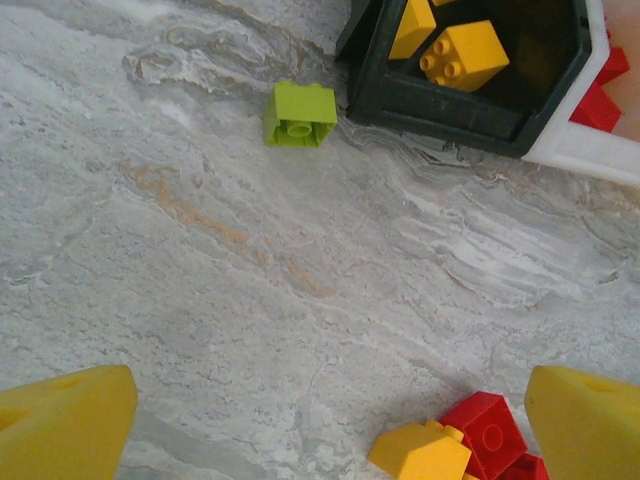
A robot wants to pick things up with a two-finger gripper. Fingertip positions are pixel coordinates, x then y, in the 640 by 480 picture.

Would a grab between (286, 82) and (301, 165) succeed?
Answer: Yes

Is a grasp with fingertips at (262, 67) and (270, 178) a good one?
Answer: Yes

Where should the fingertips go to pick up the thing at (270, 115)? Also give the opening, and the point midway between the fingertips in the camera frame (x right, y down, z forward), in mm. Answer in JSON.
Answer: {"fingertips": [[276, 77], [292, 170]], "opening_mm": 56, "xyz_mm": [-22, -65, 216]}

